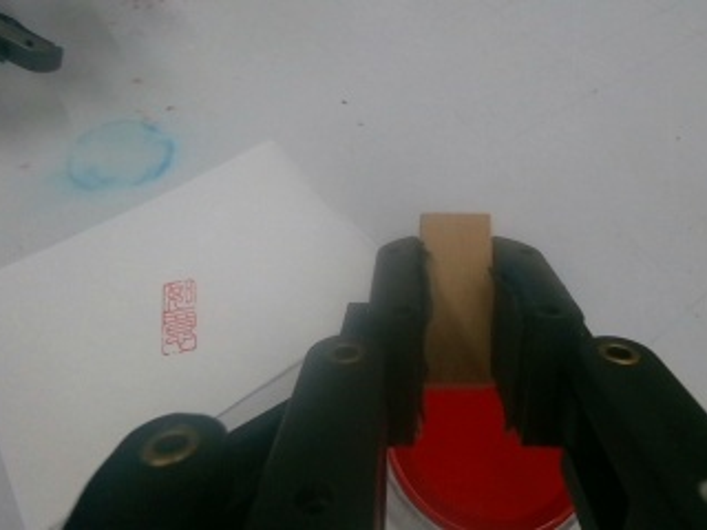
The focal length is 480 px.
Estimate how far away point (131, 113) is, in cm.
24.5
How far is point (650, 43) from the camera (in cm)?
30.5
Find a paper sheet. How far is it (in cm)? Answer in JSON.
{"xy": [140, 325], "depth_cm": 18.9}
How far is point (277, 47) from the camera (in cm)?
27.7
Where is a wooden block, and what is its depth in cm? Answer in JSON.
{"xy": [454, 232], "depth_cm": 10.4}
